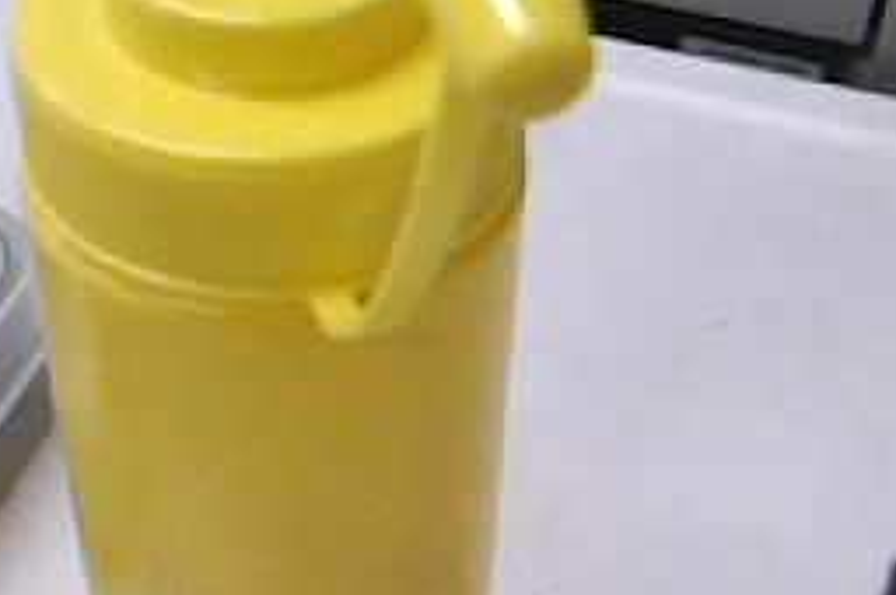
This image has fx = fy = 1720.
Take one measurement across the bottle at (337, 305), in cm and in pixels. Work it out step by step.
True size ≈ 5.9 cm
Edge pixels: (35, 255), (508, 334)
Apparent size = sqrt((508 - 35)^2 + (334 - 255)^2) = 480 px
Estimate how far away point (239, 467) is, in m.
0.208
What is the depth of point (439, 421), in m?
0.213
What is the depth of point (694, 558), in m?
0.342
